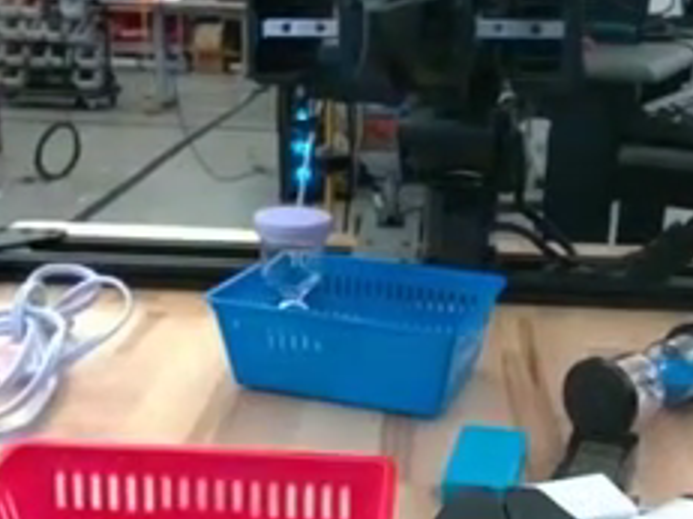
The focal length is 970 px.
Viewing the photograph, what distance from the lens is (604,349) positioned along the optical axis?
63.9 centimetres

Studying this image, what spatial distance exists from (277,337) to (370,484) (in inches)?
7.69

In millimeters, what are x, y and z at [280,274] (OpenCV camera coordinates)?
(-38, 10, 575)

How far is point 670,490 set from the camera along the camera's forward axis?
0.458m

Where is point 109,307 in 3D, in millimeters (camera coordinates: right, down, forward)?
(-163, 35, 688)

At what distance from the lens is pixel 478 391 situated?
0.574 metres

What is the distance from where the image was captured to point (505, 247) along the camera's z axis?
79.8 cm

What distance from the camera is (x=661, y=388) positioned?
20.60 inches

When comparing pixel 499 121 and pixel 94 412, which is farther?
pixel 499 121

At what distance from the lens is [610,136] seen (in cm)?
101.5

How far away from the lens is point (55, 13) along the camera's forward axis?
4.931m

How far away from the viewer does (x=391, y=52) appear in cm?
52.0

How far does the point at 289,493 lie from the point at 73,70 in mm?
4906

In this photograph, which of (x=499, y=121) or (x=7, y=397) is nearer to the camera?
(x=7, y=397)

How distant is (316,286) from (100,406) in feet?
0.512

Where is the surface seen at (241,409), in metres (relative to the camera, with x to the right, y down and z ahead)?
(-0.058, 0.085, 0.548)

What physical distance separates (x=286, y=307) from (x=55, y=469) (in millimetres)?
200

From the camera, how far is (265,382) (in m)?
0.566

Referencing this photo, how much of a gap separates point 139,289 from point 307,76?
24.0cm
